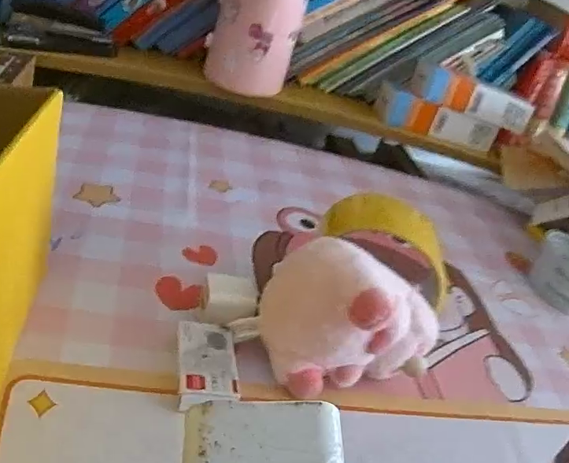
* **depth of the surface at <433, 385> (metres):** 0.355
* **the surface at <360, 104> range from camera (metres):** 0.687
* **the surface at <83, 446> to the surface at <263, 194> straight line (metres):** 0.298
